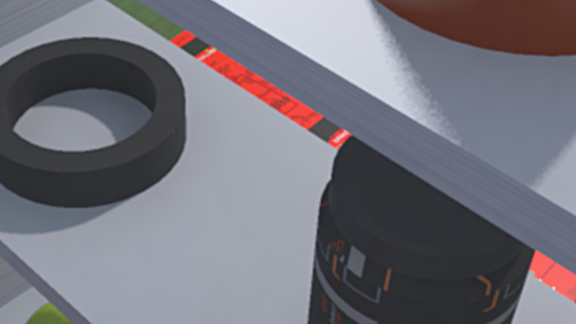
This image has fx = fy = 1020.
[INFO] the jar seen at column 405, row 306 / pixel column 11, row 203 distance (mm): 230
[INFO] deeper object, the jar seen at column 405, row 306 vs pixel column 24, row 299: pixel column 24, row 299
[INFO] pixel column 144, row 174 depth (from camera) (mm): 482
